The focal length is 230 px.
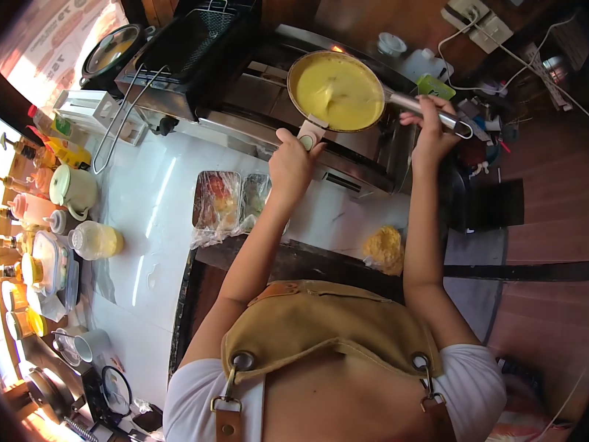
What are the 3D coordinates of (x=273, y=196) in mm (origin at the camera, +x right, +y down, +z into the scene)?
(-33, -37, 342)

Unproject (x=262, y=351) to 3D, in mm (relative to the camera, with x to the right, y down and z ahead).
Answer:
(-31, 125, 191)

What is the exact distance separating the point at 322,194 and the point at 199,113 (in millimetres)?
341

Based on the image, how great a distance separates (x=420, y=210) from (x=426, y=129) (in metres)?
0.12

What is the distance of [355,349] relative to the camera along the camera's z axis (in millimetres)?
192

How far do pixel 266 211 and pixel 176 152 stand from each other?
0.36 meters

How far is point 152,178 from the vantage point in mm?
503

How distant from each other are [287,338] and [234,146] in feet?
1.58

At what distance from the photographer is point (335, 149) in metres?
0.44

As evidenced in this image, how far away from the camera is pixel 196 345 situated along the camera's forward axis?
0.736 ft

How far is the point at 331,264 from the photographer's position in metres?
0.55

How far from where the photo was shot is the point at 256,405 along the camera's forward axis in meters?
0.15

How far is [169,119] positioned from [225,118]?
0.586 feet

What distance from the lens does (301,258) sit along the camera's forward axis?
1.773ft

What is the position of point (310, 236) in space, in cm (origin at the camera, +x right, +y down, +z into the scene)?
(3.9, 3.8, 54.7)

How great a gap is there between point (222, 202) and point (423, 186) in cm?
40.9

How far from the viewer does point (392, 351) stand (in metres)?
0.19

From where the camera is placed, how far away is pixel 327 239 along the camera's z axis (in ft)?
1.81
